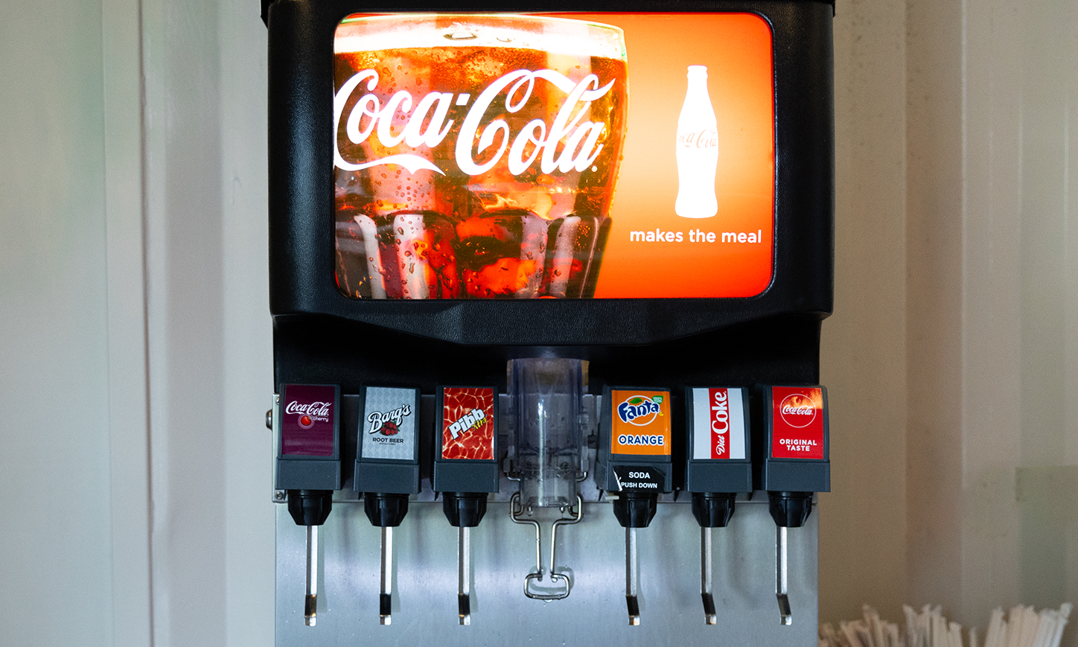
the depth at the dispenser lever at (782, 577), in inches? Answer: 35.3in.
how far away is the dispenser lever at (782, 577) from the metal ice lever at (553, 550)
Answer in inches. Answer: 8.9in.
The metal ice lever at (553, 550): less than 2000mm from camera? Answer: Yes.
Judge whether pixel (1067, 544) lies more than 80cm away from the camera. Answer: Yes.
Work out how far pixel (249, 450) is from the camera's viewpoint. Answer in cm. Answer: 122.2cm.
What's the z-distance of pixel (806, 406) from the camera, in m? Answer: 0.861m.
